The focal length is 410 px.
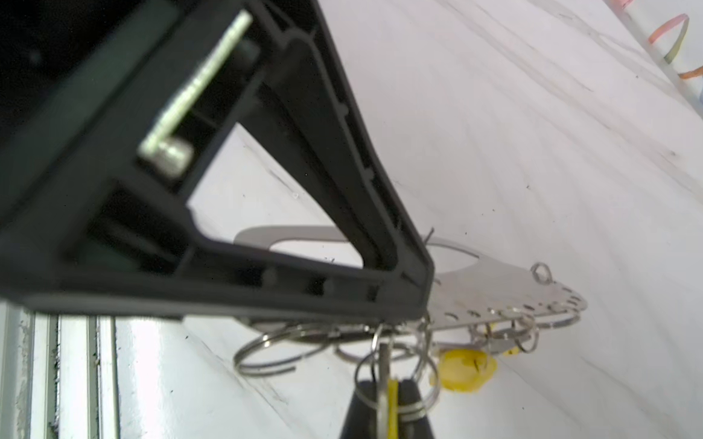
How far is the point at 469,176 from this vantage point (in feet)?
1.448

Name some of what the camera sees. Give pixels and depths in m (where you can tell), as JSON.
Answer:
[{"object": "metal rail", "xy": [67, 423], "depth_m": 0.347}, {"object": "keyring", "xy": [500, 291]}]

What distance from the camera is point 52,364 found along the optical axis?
1.201 feet

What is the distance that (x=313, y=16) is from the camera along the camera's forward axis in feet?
0.250

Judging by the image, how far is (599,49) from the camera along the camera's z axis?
527mm

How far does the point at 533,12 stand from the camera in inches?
21.67

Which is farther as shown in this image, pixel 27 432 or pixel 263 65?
pixel 27 432

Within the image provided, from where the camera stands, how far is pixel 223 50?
0.062 metres

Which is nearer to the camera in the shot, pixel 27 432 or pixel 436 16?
pixel 27 432

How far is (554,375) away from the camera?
1.205 ft

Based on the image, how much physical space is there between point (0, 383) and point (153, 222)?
406 millimetres

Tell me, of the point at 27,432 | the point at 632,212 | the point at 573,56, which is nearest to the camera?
the point at 27,432

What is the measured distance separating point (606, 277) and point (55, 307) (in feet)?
1.513

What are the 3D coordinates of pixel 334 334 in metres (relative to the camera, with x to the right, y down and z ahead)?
(-0.004, 0.027, 0.111)

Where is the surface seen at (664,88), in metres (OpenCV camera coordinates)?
(0.428, -0.167, 0.504)

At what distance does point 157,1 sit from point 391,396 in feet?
0.263

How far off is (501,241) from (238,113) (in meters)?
0.388

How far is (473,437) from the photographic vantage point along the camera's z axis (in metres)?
0.348
